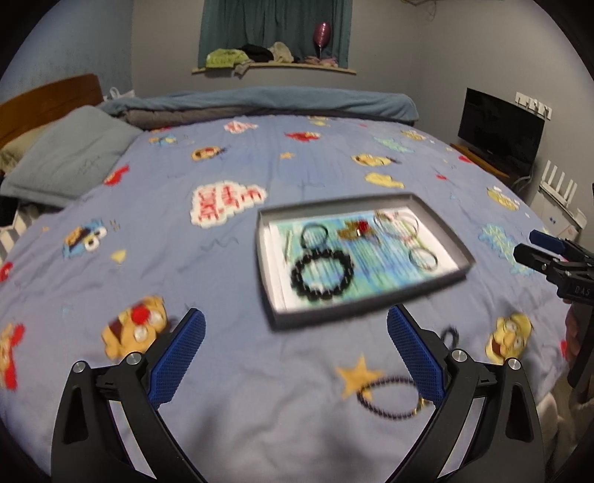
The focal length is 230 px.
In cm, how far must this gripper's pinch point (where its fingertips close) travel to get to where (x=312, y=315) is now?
10.9

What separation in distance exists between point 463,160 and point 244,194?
2.967 feet

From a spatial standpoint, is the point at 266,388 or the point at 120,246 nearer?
the point at 266,388

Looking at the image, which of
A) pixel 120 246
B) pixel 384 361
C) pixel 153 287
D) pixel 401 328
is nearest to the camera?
pixel 401 328

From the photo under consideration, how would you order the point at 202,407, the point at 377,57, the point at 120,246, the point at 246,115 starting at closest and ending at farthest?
1. the point at 202,407
2. the point at 120,246
3. the point at 246,115
4. the point at 377,57

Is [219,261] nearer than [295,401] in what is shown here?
No

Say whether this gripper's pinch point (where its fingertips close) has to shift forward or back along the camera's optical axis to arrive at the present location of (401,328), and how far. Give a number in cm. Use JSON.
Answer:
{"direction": "back", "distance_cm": 3.8}

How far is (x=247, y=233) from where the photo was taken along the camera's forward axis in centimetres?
35.5

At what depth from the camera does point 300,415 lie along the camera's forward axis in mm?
167

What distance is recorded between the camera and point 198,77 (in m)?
1.59

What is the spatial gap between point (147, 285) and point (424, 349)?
0.32 meters

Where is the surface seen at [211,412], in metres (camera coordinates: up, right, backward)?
(-0.154, -0.079, -0.158)

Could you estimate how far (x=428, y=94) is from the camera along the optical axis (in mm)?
1644

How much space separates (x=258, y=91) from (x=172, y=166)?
2.364 feet

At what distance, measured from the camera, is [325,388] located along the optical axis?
7.39 inches

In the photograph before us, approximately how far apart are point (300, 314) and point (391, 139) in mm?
855

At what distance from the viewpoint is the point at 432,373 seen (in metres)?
0.06

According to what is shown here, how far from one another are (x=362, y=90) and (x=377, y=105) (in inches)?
51.35

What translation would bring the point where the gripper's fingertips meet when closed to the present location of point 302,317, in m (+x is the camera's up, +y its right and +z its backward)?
(-0.040, 0.006, -0.100)

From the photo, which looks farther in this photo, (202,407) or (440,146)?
(440,146)

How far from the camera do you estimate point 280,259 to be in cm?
31.7

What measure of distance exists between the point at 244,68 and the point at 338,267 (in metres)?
2.20

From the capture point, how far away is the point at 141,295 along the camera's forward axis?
252mm

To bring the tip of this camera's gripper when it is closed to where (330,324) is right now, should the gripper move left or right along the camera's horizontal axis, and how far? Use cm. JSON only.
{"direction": "right", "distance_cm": 3.7}

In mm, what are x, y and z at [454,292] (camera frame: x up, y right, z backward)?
(-66, 221, -261)

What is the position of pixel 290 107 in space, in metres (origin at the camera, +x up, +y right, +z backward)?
(0.710, -0.031, -1.023)

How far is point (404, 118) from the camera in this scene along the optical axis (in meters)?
1.09
